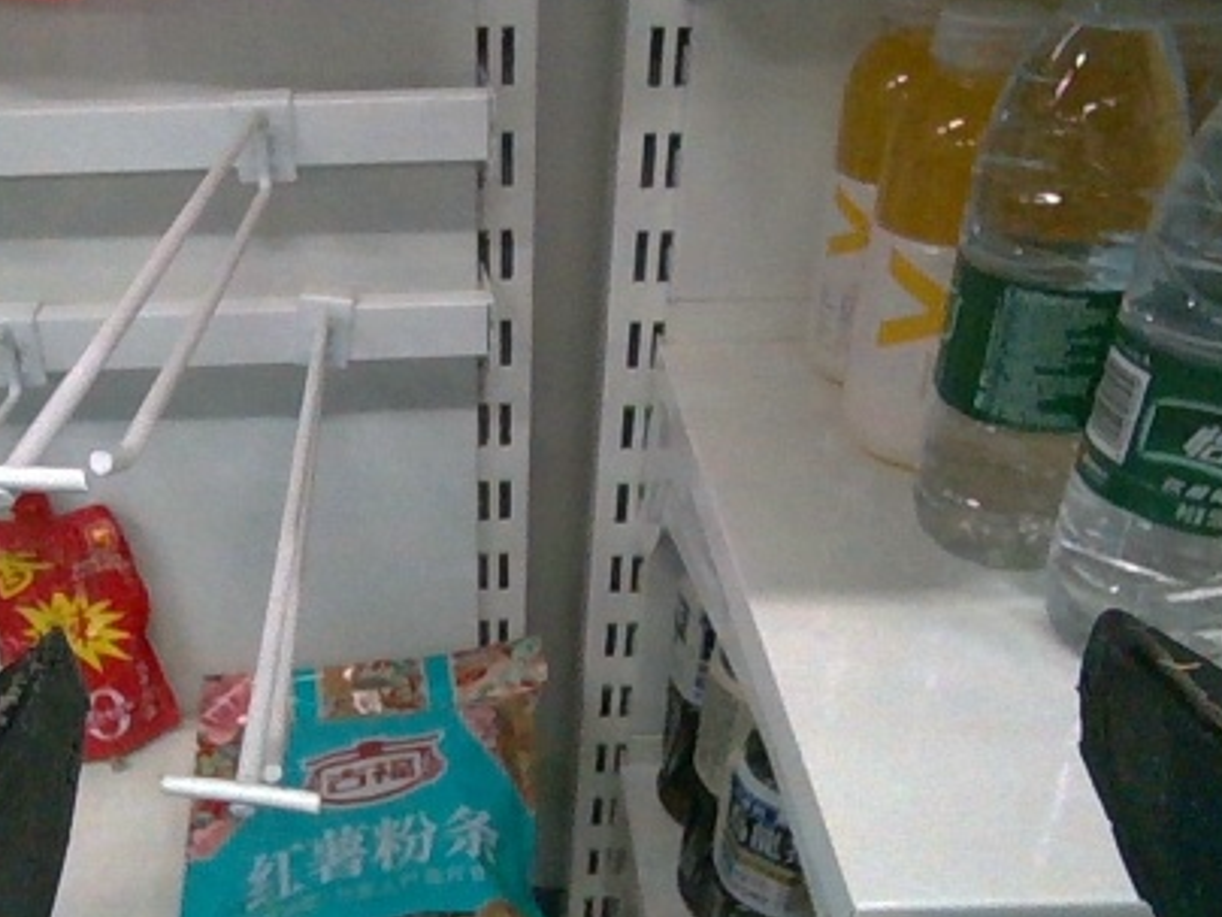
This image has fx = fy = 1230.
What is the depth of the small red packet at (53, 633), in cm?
66.9
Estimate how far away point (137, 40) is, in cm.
51.4
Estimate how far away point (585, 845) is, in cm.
79.1
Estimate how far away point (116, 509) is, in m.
0.640
